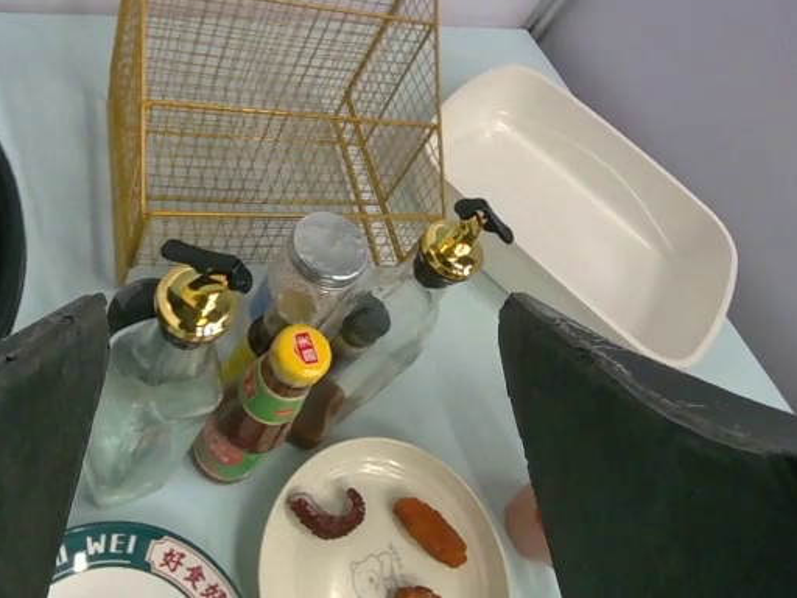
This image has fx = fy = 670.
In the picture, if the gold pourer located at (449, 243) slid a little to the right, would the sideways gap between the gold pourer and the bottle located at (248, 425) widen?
yes

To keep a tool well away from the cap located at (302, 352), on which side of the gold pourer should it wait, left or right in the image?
right

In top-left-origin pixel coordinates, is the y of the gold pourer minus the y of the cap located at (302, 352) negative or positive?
negative

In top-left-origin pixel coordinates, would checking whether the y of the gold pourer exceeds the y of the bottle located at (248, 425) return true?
no

